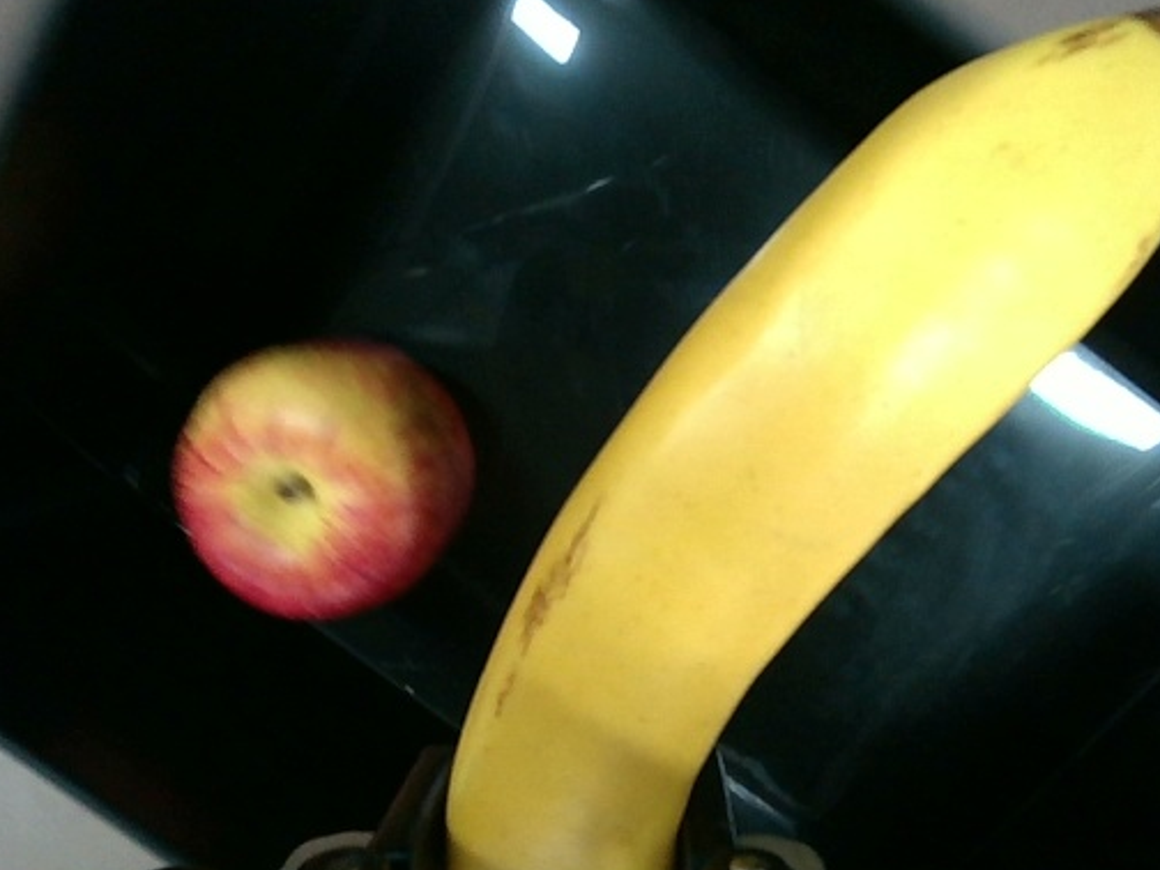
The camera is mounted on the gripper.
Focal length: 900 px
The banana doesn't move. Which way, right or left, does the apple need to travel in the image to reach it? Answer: Right.
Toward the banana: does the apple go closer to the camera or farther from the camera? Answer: Closer.
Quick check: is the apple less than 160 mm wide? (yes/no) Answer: Yes.
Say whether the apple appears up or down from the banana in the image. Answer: Down.
